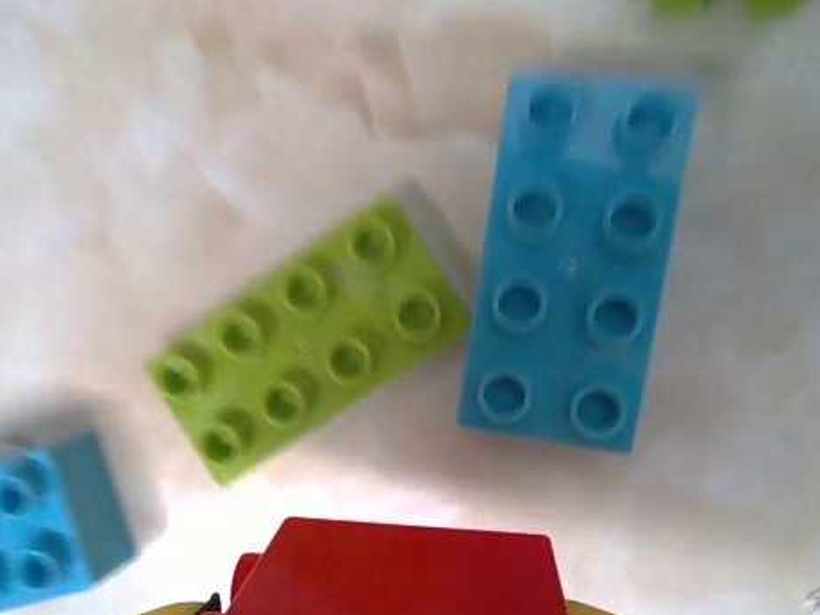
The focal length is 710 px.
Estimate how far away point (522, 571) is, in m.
0.084
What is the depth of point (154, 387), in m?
0.160
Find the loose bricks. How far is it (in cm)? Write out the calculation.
Pixel: (308, 338)
Edges: (180, 419), (434, 259)
Span in pixels = sqrt((434 - 180)^2 + (419 - 259)^2) = 300 px
Physical span: about 6.3 cm
Depth = focal length * physical span / span in pixels = 710 * 6.3 / 300 = 14.9 cm
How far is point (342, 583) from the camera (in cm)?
7.9
